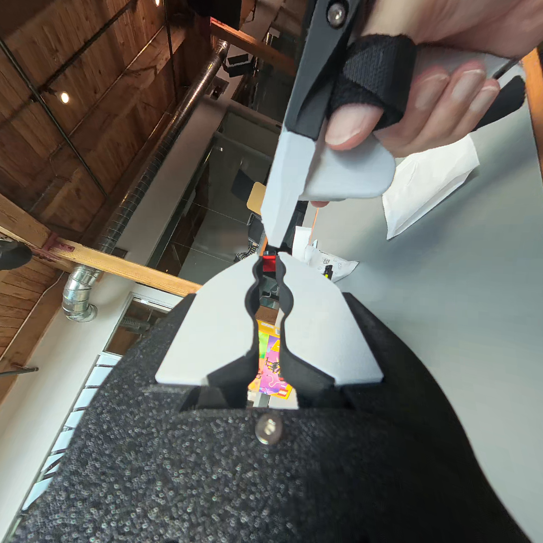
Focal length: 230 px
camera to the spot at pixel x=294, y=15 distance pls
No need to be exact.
4.9 m from the camera.
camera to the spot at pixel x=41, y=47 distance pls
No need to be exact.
2.2 m from the camera.
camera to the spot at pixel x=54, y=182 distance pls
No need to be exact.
2.7 m from the camera.
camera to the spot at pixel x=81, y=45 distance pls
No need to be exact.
2.6 m from the camera.
